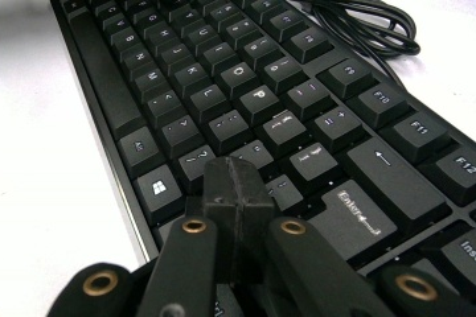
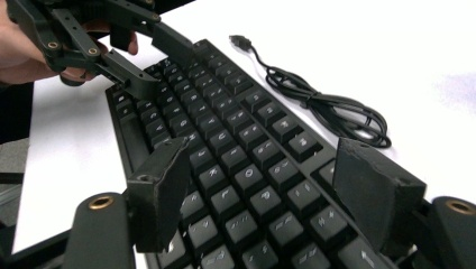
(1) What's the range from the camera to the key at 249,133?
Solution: 0.170 m
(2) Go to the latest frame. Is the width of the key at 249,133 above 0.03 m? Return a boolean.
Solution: false
